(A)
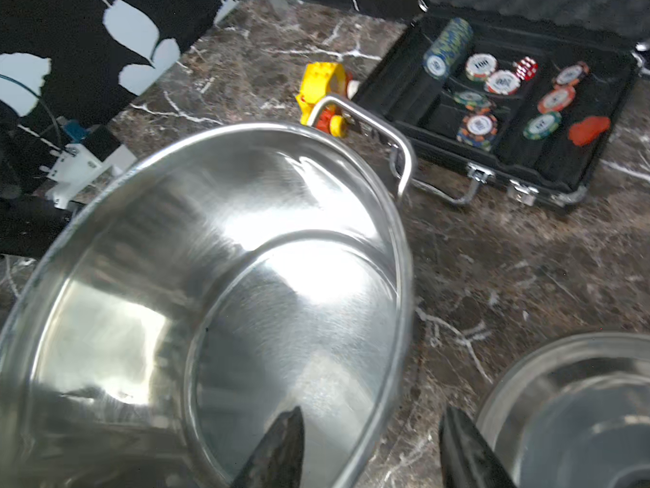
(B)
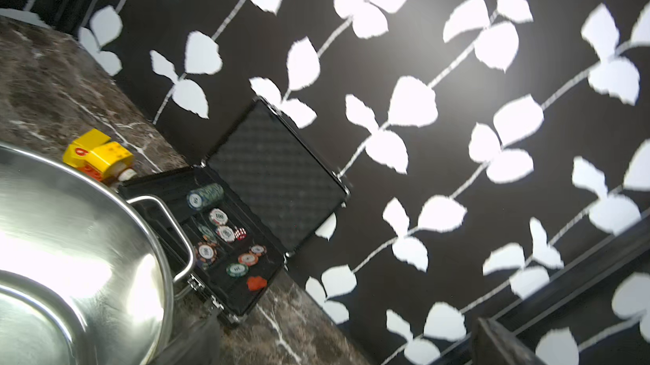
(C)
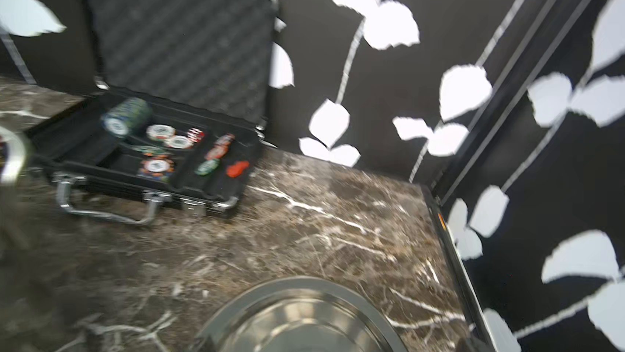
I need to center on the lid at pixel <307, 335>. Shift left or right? Left
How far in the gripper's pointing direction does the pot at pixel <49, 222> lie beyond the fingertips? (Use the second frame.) 150 mm
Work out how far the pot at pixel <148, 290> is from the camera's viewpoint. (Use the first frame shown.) 300 mm
